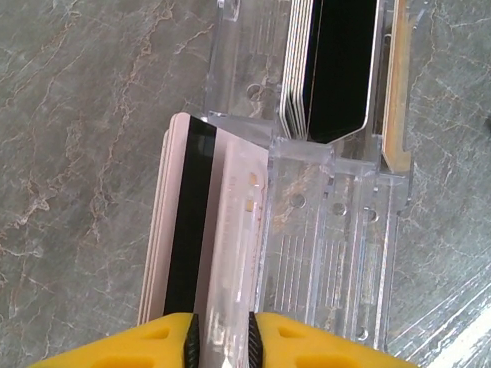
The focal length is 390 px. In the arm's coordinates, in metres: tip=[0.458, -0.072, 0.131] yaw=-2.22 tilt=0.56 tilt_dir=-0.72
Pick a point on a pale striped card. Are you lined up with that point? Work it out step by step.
Pale striped card: pixel (189, 234)
Spot straight below the gripper: (217, 275)
Offset right in the image ≈ -0.008 m
Offset up in the image ≈ 0.023 m
Image right, in the arm's axes = (cos(yaw), sin(yaw)) = (cos(-2.22), sin(-2.22)) = (-0.605, -0.797)
Image up, in the arm's axes = (-sin(yaw), cos(yaw)) = (0.797, -0.605)
Move = offset right × image right + offset up × image up = -0.008 × (-0.605, -0.797) + 0.023 × (0.797, -0.605) = (0.023, -0.008) m
Target = tip + move = (0.458, -0.072) + (0.023, -0.008) = (0.481, -0.080) m
Length of the move = √(0.023² + (-0.008)²) = 0.024 m
Lined up (within 0.02 m)? 0.024 ≥ 0.02, so no
